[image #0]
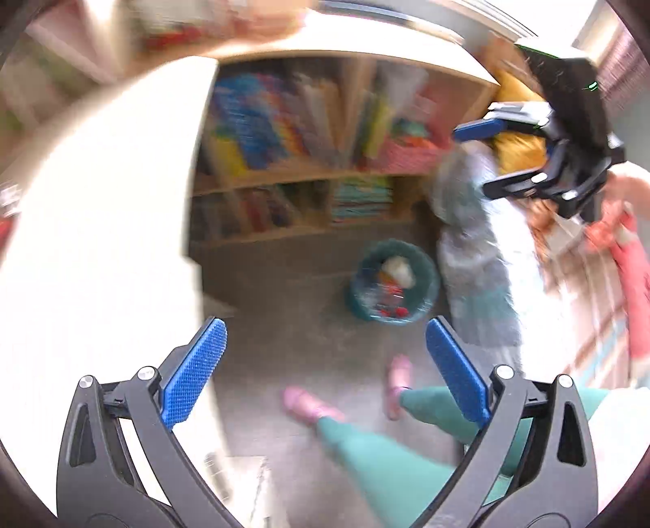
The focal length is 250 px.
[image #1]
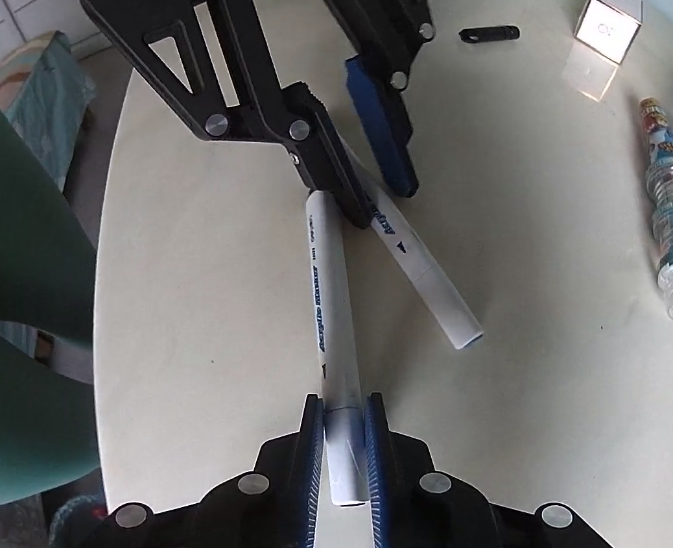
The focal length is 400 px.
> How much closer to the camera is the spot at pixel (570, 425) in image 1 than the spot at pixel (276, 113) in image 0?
34.1 cm
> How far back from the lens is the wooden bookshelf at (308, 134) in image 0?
53.3 cm
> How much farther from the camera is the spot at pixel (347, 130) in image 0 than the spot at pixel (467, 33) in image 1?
26.4 cm
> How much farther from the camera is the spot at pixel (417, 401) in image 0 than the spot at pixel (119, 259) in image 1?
39.6 cm
